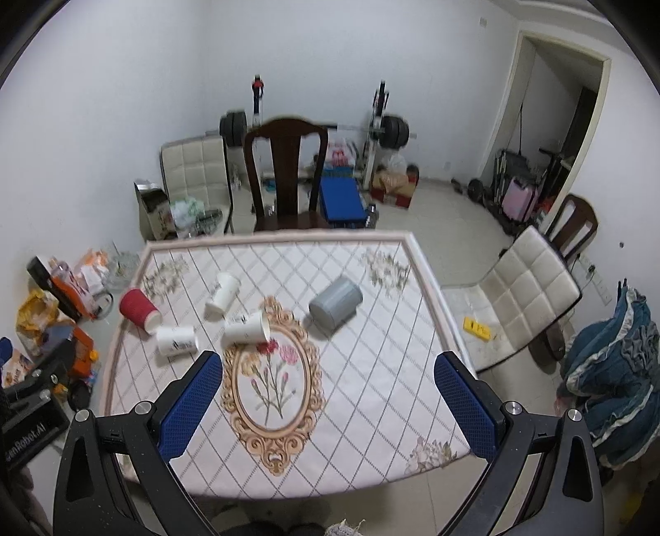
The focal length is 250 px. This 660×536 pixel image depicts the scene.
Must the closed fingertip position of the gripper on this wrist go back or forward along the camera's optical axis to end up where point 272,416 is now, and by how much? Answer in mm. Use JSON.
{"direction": "forward", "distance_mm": 317}

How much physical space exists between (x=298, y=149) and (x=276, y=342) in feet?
3.286

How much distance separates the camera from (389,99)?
186.5 centimetres

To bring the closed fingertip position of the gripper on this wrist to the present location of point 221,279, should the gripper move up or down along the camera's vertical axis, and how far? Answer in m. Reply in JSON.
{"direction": "up", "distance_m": 0.038}

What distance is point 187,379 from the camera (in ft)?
0.285

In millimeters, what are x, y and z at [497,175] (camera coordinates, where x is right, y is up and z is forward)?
(2021, 1246, 2343)

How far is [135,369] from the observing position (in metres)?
0.455

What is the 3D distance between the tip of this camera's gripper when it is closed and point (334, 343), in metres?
0.448

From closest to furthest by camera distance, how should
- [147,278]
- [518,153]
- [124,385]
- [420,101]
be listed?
1. [124,385]
2. [147,278]
3. [420,101]
4. [518,153]

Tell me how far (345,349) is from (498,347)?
0.792m

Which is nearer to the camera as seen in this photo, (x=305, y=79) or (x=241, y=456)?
(x=241, y=456)

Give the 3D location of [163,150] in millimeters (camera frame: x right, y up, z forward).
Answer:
(-929, 737, 1090)

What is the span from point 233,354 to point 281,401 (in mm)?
151

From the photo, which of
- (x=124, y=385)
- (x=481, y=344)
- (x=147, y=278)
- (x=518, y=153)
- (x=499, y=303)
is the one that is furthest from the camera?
(x=518, y=153)

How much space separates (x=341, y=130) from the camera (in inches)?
82.04

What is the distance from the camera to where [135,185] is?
0.912 meters

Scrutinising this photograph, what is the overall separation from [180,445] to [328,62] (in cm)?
238.7

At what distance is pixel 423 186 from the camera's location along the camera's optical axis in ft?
8.660

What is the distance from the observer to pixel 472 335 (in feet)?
3.077

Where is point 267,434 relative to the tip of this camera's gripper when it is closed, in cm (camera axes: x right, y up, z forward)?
(-11.8, -26.3, 29.1)

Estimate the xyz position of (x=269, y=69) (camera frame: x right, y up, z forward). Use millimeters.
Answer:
(-471, 1736, 1521)

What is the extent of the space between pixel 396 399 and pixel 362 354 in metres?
0.129

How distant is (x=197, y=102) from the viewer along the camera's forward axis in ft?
4.808

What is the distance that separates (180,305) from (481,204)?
3.171 metres

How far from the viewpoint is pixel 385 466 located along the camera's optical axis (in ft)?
1.284

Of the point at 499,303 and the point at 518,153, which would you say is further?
the point at 518,153

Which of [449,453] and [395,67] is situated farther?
[395,67]
